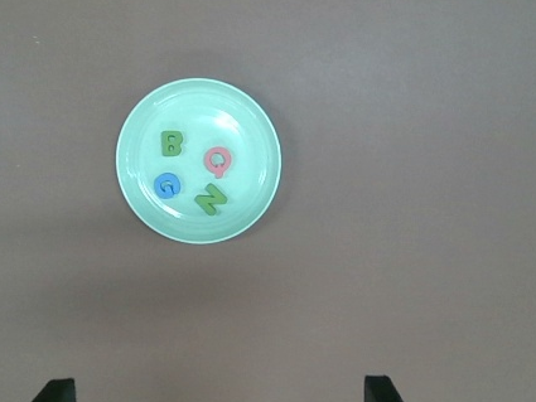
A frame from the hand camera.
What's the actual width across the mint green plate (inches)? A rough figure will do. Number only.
8
